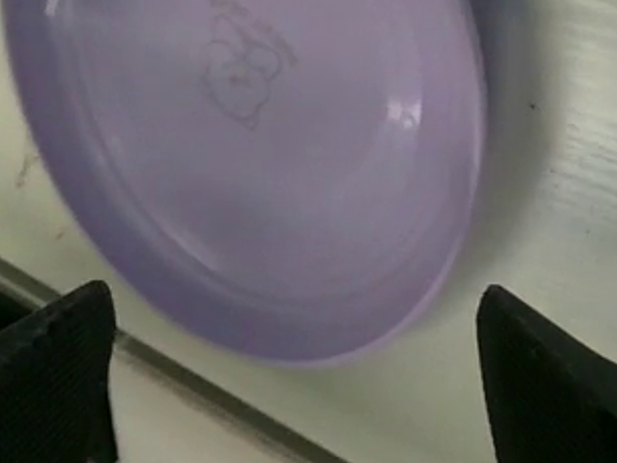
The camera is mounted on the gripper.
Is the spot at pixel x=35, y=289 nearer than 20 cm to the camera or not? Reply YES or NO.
NO
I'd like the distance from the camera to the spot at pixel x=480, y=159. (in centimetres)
~21.5 cm
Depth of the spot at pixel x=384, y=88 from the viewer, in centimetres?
~23.9 cm
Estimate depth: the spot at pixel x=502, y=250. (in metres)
~0.237 m
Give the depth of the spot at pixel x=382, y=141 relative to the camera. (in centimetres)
~24.7 cm
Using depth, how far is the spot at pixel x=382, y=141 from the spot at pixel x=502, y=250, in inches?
~1.9 in
